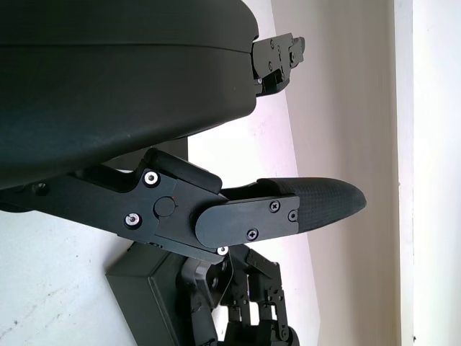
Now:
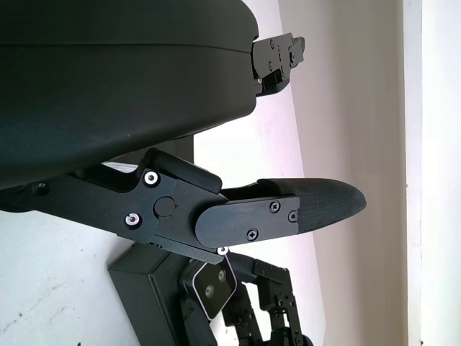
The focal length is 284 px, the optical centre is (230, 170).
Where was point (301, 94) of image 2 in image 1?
[295, 94]
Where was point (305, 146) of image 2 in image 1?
[299, 146]
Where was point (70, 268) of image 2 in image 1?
[65, 274]
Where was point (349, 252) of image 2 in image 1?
[343, 250]
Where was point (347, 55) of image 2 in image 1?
[340, 55]
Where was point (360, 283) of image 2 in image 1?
[354, 281]
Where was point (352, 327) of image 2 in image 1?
[347, 324]
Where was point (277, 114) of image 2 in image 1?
[271, 115]
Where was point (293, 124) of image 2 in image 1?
[287, 124]
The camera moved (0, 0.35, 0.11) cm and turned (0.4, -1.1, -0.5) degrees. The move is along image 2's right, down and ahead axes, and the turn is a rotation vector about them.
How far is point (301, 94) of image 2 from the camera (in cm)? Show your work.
In image 1: (295, 94)
Lens distortion: small
With the camera's turn undone = (295, 94) rotated by (-0.4, 1.1, 0.5) degrees = (301, 96)
Parallax in y = 96 - 94 = 2 px, too small to triangulate
Depth by eye ≈ 44.4 cm
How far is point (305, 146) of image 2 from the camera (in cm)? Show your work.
In image 1: (299, 146)
Lens distortion: small
With the camera's turn undone = (299, 146) rotated by (-0.4, 1.1, 0.5) degrees = (305, 149)
Parallax in y = 149 - 146 = 3 px, too small to triangulate
Depth by eye ≈ 47.4 cm
